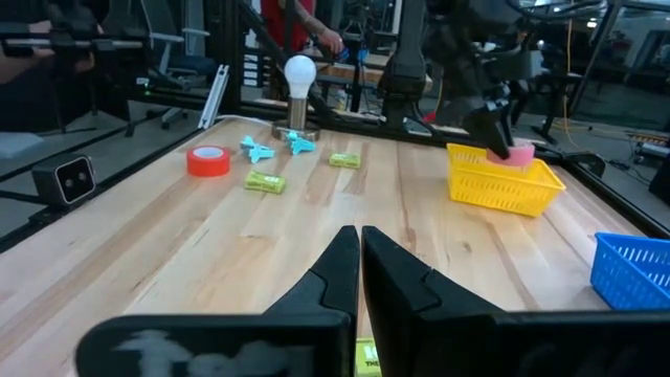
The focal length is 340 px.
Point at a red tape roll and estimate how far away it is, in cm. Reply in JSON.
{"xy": [207, 158], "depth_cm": 48.1}
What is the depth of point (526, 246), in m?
0.417
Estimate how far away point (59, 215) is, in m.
0.356
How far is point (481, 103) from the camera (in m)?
0.454
